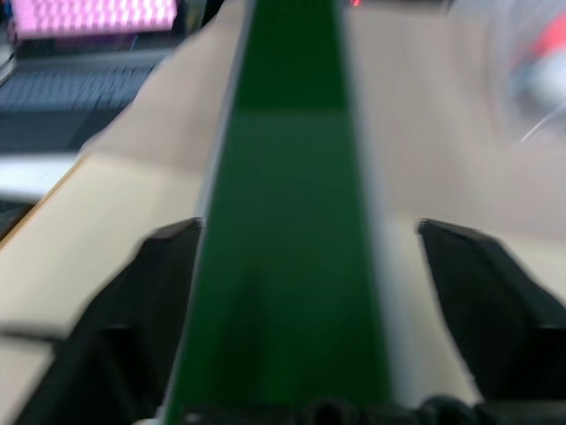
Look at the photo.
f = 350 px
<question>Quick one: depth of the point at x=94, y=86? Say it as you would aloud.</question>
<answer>five hundred thirty-nine millimetres</answer>
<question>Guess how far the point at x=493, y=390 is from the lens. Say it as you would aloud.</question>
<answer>seventy-one millimetres</answer>
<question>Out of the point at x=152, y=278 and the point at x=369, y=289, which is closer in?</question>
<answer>the point at x=152, y=278</answer>
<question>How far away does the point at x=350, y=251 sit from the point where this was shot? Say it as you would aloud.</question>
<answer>one hundred twenty-one millimetres</answer>
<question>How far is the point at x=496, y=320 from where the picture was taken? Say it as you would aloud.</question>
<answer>seventy millimetres</answer>
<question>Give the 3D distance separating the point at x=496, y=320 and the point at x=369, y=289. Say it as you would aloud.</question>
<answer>forty-seven millimetres</answer>
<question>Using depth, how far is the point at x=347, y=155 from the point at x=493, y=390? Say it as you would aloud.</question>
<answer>ninety-nine millimetres</answer>
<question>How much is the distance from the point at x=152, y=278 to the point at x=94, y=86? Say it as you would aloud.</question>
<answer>five hundred seventy-nine millimetres</answer>
